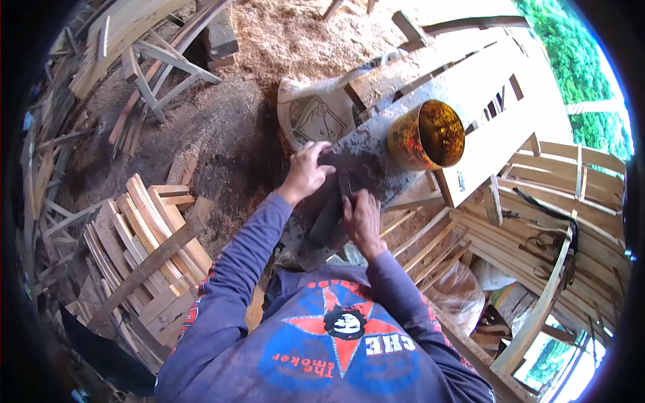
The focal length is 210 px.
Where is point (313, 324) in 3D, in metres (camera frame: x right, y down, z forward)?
(-0.017, 0.187, 0.289)

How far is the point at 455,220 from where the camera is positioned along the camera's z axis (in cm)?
148.2

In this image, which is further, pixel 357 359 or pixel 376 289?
pixel 376 289

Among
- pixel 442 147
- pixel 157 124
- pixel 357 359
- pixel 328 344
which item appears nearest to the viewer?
pixel 357 359

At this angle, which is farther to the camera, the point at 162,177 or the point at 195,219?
the point at 162,177

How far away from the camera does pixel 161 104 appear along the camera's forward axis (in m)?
0.862

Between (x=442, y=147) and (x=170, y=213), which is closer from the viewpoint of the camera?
(x=442, y=147)

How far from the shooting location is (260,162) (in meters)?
1.298

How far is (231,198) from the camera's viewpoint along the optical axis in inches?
50.00

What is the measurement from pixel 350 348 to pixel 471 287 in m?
1.833

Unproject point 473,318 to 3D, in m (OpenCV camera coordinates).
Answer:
(1.403, 1.058, 1.351)

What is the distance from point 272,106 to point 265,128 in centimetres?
15.6

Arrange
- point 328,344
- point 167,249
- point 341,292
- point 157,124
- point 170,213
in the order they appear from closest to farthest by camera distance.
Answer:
point 328,344 → point 341,292 → point 167,249 → point 170,213 → point 157,124

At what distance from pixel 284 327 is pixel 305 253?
0.858 feet

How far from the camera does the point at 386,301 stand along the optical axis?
379mm

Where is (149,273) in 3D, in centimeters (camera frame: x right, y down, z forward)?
(-79.7, 30.6, 64.5)

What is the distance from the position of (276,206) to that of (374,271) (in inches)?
9.42

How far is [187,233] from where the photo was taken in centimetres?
68.0

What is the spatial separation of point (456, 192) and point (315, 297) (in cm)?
59.5

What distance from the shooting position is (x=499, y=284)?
1.289 meters

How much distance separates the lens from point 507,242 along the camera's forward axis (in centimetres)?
101.0

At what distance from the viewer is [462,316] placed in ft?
4.470

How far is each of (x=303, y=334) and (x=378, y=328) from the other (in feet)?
0.387
